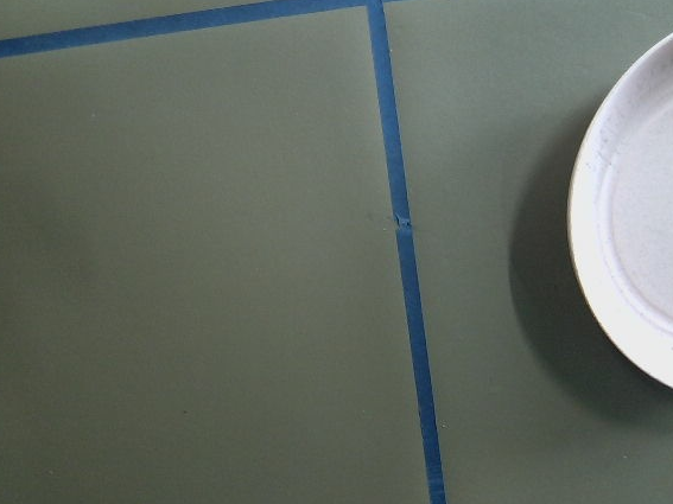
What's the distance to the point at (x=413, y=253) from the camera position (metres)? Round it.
0.34 m.

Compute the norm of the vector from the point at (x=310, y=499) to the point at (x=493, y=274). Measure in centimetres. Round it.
19 cm.

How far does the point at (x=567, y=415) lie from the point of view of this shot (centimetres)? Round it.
35 cm.

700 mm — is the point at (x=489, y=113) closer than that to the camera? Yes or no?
Yes.

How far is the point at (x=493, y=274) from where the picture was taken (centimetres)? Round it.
35 cm.

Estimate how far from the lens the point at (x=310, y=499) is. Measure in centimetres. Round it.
35 cm.

